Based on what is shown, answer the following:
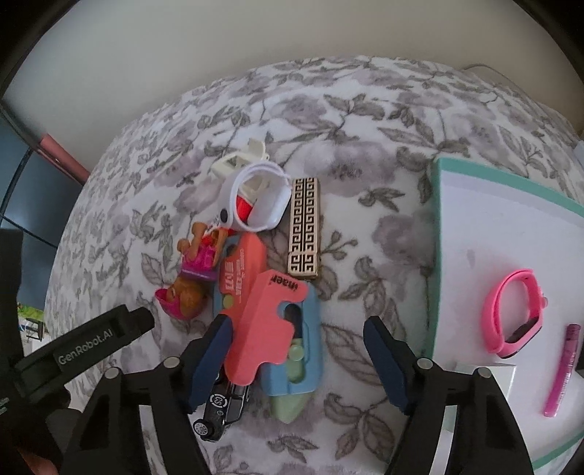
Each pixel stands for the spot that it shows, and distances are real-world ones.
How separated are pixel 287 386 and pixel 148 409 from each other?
0.560ft

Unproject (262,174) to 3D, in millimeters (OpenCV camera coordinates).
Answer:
(-26, -64, 164)

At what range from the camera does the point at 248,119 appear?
248 millimetres

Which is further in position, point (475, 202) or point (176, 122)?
point (176, 122)

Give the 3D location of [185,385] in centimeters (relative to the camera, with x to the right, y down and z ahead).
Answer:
(-3.9, 4.5, 6.3)

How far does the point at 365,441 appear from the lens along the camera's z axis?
108 mm

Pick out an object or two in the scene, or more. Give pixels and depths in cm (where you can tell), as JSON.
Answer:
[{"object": "pink pen", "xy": [561, 368]}, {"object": "pink wristband", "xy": [511, 314]}, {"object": "coral foam toy", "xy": [263, 329], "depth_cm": 11.7}]

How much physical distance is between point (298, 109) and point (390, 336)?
9.98 inches

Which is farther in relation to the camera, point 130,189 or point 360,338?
point 130,189

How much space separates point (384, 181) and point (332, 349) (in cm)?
13.6

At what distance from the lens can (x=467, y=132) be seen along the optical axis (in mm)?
158

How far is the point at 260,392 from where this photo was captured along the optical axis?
0.140m

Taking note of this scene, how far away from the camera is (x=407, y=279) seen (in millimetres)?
140

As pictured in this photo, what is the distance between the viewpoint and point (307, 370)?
0.122m

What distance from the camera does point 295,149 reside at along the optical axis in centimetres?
19.3

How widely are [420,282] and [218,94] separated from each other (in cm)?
43.7

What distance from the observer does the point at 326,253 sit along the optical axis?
0.533ft

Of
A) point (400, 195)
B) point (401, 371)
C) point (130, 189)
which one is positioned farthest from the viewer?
point (130, 189)
